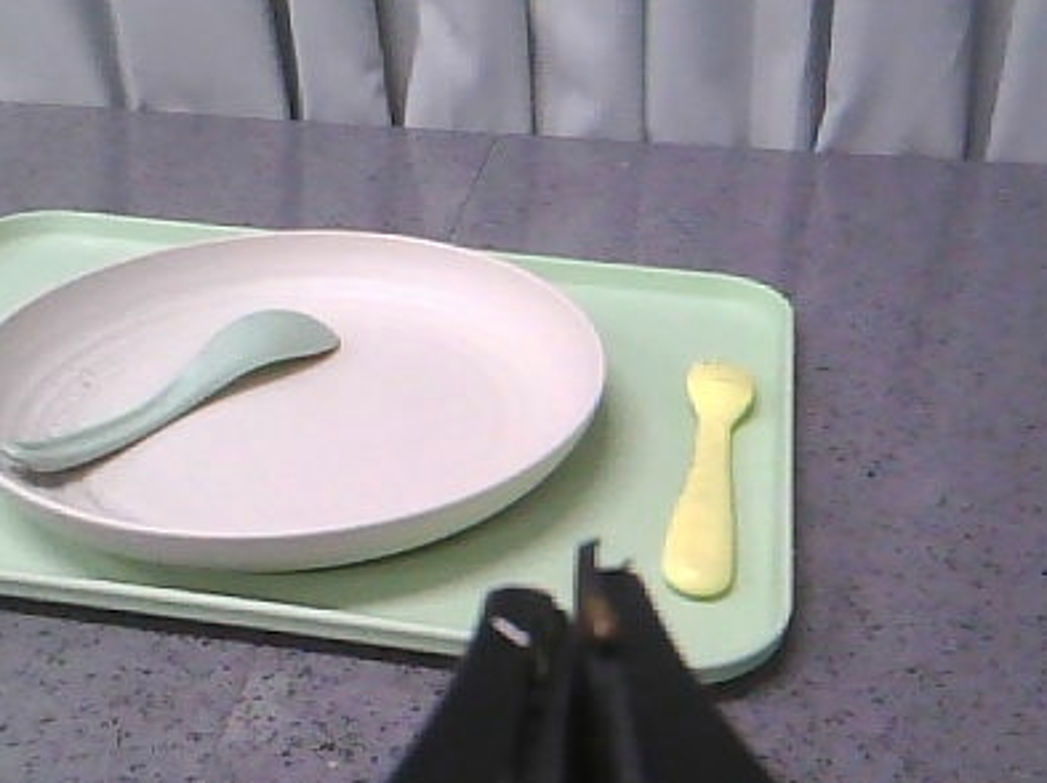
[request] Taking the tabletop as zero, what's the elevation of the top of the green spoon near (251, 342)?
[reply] ~2.3 cm
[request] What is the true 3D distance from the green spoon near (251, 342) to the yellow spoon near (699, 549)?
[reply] ~19.6 cm
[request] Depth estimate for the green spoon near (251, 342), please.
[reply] ~50.6 cm
